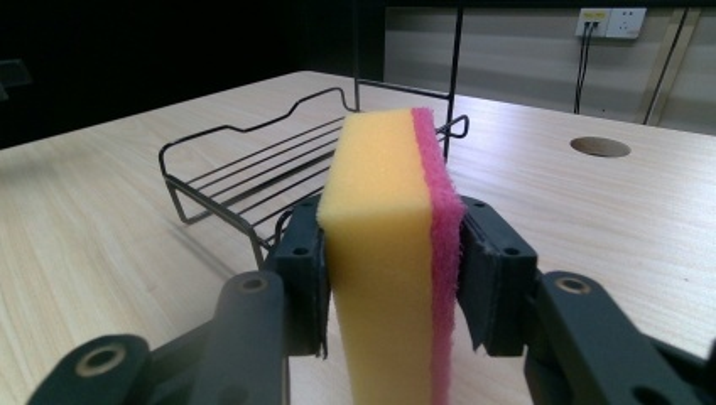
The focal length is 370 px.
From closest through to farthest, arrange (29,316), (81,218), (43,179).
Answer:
(29,316), (81,218), (43,179)

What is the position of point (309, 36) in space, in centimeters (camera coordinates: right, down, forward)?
(-14.4, -50.3, 111.1)

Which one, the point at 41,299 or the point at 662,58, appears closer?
the point at 41,299

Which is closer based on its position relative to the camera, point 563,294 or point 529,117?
point 563,294

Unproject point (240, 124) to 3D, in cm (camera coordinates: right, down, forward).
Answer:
(-15.0, -10.0, 47.0)

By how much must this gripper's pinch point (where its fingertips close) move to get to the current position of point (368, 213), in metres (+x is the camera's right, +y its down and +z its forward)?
(-0.006, -0.004, -0.036)

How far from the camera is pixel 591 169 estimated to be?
1.022ft

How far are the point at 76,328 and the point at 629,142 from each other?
0.459 meters

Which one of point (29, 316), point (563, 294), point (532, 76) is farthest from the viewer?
point (532, 76)

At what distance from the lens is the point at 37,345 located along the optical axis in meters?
0.190

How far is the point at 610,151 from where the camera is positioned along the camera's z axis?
13.46 inches

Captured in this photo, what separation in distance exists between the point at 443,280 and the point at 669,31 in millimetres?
1378

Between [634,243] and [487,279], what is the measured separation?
0.213 m

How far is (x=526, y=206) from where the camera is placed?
27.0 centimetres

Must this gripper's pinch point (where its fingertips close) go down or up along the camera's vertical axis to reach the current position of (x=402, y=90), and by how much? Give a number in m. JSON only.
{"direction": "up", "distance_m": 0.107}

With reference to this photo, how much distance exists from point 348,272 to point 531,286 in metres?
0.038

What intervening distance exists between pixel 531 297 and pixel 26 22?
3.040ft

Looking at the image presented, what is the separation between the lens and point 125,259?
24.7cm

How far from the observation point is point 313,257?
0.070m

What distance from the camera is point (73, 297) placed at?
8.59 inches

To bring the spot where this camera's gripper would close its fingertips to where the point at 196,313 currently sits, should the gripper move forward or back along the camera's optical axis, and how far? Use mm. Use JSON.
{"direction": "forward", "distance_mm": 90}

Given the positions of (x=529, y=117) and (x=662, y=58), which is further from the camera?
(x=662, y=58)

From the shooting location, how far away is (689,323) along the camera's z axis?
0.578 ft

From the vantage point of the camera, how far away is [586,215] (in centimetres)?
25.6

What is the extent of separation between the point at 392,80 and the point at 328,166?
143.3 centimetres

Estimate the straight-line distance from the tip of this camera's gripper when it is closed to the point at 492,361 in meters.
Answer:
0.100

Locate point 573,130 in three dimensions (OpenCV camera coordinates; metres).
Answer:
(0.226, -0.075, 0.383)
